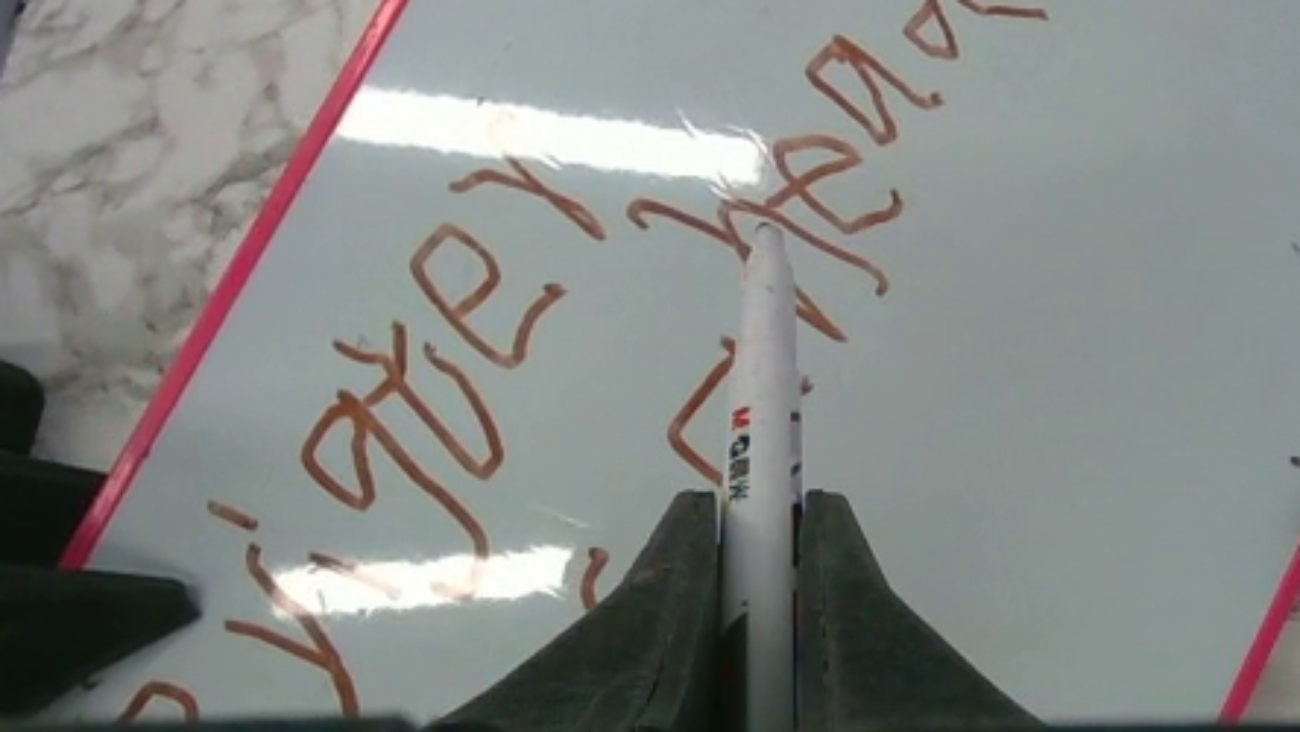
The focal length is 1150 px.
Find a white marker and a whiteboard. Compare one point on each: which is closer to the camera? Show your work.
White marker: at (762, 452), depth ≈ 14.0 cm
Whiteboard: at (1119, 165), depth ≈ 32.5 cm
Compare the depths: 14.0 < 32.5
Answer: white marker
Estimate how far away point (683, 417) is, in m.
0.31
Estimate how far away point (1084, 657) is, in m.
0.32
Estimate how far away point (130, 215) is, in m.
0.63
